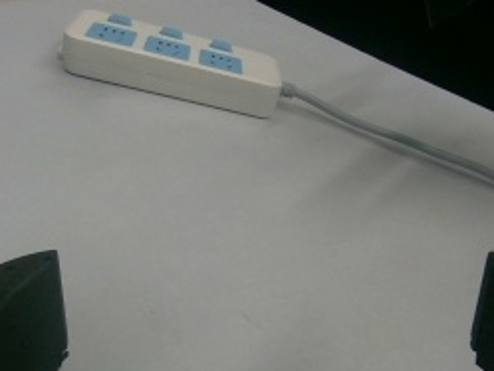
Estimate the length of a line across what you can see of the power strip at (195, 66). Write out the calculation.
True size ~ 16.1 cm
Edges: (63, 36), (280, 86)
Size in the image = sqrt((280 - 63)**2 + (86 - 36)**2) = 223 px
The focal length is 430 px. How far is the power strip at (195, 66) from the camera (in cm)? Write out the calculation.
Distance from the camera = focal length * true size / size in the image = 430 * 16.1 / 223 = 31.0 cm
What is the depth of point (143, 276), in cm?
20.0
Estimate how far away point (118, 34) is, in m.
0.323
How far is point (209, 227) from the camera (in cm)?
23.6
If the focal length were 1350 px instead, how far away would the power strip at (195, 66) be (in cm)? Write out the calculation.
Distance from the camera = focal length * true size / size in the image = 1350 * 16.1 / 223 = 97.5 cm
